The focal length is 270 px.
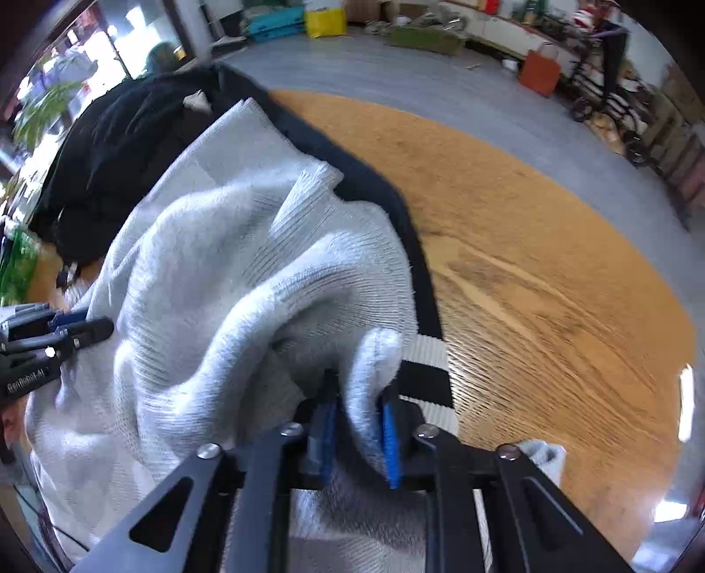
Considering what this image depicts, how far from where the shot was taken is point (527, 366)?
168 millimetres

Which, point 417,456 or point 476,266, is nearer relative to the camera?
point 417,456

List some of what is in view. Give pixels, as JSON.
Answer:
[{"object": "orange bag", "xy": [540, 73]}, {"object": "white-striped cuff", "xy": [425, 353]}]

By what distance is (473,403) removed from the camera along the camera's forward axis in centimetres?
16.3

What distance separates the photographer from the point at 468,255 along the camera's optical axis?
0.196 meters

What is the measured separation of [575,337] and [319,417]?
0.216 metres

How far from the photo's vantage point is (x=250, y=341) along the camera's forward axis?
0.103m

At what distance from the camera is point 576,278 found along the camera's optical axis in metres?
0.186

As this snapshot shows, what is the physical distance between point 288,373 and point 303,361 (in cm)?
1.1

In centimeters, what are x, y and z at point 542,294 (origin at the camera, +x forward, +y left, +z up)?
(18.4, -15.5, 0.9)

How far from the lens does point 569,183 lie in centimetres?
78.6

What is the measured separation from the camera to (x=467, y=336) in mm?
178

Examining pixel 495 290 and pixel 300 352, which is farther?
pixel 495 290

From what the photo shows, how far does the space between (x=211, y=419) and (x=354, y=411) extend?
0.061m

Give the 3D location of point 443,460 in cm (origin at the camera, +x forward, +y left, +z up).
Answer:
(6.4, -2.5, -4.3)

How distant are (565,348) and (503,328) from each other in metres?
0.065

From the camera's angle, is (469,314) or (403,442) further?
(469,314)

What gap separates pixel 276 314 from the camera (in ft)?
0.350
